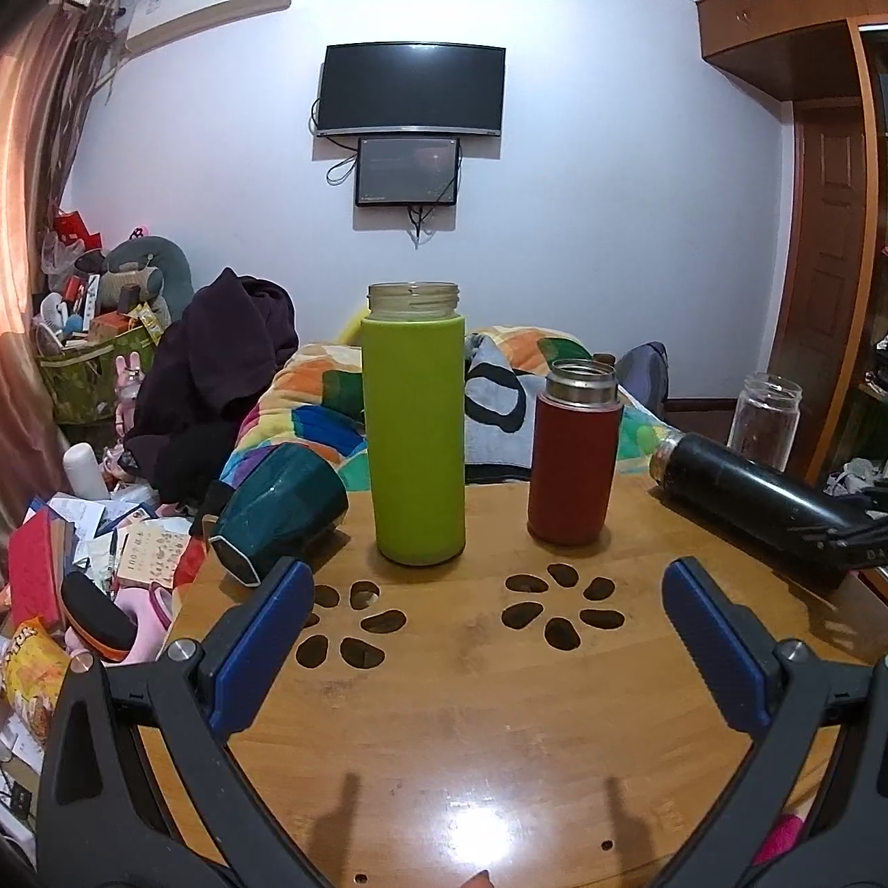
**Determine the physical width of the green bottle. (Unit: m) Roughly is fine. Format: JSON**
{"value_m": 0.06}

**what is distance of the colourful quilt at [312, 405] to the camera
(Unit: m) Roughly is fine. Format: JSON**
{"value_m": 0.72}

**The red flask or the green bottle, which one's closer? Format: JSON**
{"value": "green bottle"}

